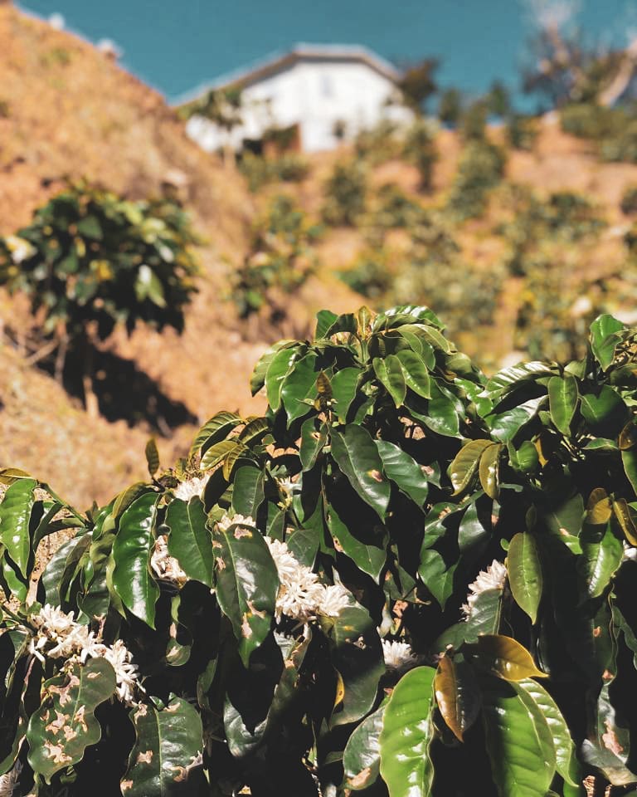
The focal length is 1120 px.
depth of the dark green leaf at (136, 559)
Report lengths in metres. 1.16
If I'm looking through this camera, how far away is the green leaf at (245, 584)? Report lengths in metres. 1.11
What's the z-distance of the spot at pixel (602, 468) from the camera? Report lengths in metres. 1.27
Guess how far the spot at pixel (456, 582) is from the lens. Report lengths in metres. 1.25
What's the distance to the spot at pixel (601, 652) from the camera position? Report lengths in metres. 1.14
